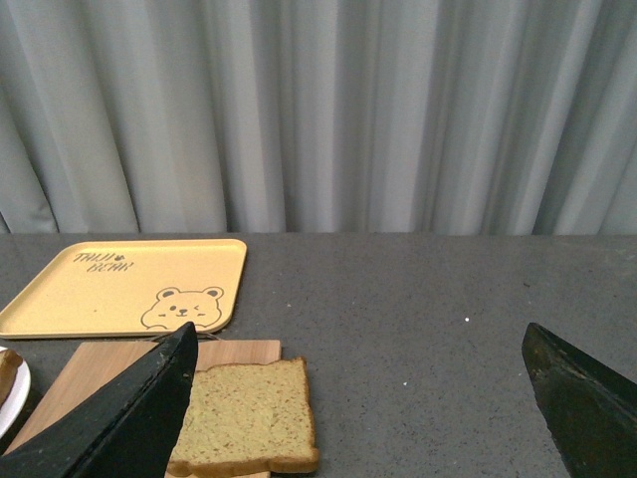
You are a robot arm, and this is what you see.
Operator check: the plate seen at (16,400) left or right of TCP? left
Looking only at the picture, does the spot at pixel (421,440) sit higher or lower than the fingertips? lower
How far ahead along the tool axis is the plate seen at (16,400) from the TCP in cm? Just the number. 18.0
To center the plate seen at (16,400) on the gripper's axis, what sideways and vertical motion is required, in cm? 30.6 left and 25.8 down
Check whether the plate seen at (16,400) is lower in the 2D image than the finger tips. yes
